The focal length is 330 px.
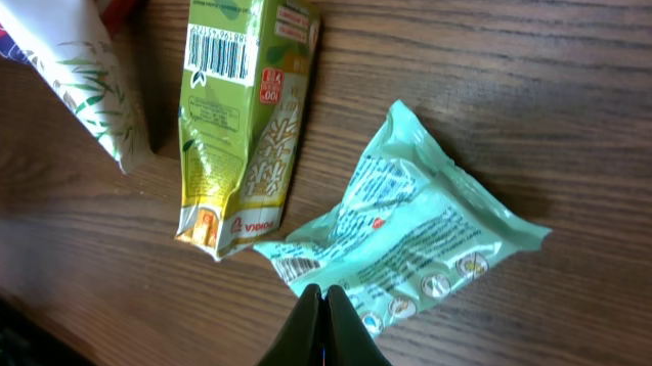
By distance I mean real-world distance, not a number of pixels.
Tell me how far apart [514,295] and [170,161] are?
0.232 m

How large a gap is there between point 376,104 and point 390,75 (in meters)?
0.016

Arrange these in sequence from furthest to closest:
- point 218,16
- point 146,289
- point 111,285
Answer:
point 111,285 > point 146,289 > point 218,16

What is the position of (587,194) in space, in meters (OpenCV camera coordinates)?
(0.110, 0.005, 0.140)

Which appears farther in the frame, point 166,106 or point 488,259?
point 166,106

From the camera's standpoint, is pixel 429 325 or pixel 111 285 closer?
pixel 429 325

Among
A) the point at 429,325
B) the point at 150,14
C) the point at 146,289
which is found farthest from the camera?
the point at 146,289

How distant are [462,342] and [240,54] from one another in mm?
177

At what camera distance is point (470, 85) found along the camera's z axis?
0.495 feet

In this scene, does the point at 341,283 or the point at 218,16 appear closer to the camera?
the point at 218,16

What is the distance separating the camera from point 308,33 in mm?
158

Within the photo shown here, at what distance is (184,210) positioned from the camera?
168 millimetres

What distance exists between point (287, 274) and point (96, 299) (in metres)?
0.256

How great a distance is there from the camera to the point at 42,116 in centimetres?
30.5

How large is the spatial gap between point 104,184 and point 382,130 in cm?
25.8

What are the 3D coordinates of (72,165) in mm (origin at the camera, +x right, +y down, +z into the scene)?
(-231, -16, 297)

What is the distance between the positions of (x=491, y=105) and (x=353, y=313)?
11.9 centimetres

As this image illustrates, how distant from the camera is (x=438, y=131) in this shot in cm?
16.0

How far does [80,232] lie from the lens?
311 mm

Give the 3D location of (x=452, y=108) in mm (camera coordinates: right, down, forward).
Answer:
(60, -35, 156)

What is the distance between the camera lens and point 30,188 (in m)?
0.337

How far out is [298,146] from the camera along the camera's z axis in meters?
0.195

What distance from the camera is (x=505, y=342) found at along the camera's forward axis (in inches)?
6.46
